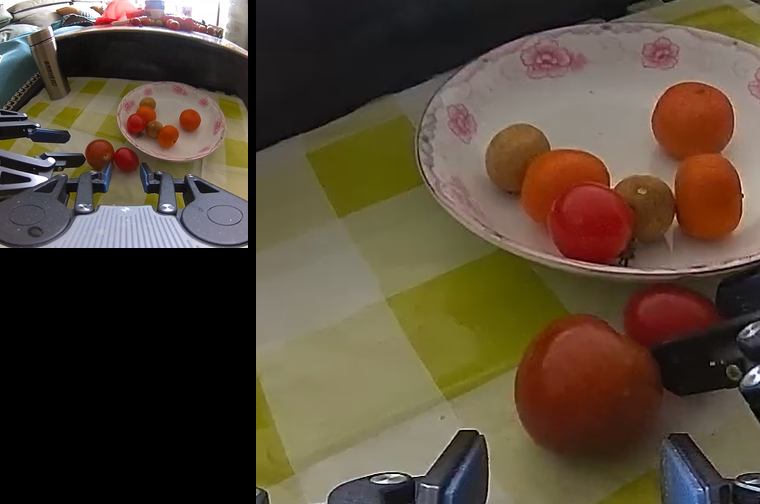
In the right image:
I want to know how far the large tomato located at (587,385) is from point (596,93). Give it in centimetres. 19.5
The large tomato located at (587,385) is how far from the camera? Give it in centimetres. 18.5
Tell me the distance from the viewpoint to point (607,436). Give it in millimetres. 187
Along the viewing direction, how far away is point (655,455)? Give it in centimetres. 20.3
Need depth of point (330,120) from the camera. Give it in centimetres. 36.0
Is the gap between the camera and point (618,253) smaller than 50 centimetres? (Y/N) Y.
